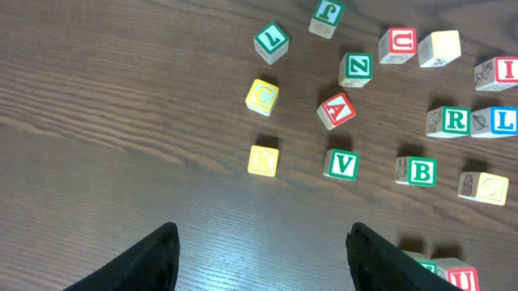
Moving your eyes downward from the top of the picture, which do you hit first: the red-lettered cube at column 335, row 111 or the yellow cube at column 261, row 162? The red-lettered cube
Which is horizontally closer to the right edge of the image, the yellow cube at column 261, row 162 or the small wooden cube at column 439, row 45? The small wooden cube
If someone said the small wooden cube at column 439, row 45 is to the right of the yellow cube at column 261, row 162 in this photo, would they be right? Yes
